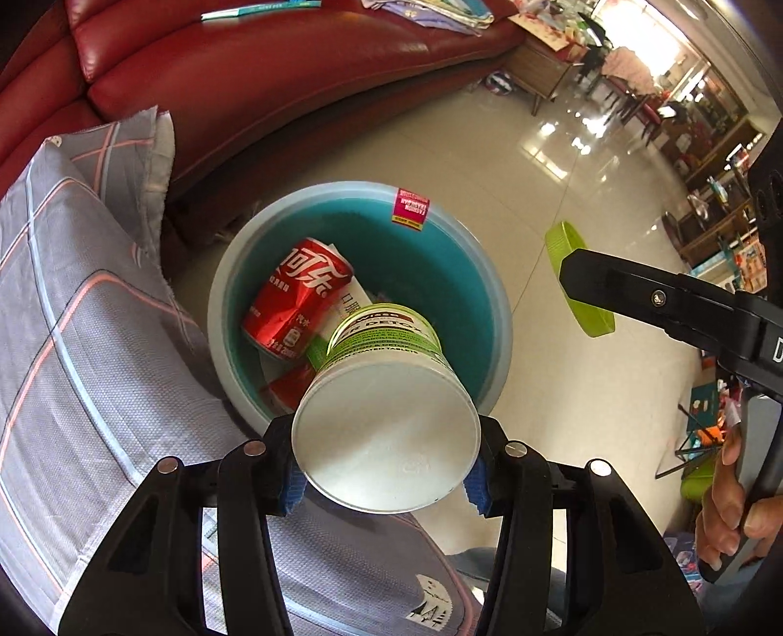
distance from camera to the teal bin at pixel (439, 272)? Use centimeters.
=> about 29.7 cm
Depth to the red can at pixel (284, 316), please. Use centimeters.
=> about 21.5 cm
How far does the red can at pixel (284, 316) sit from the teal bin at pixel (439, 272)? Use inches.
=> about 6.3 in
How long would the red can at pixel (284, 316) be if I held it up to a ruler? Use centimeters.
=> about 9.0 cm
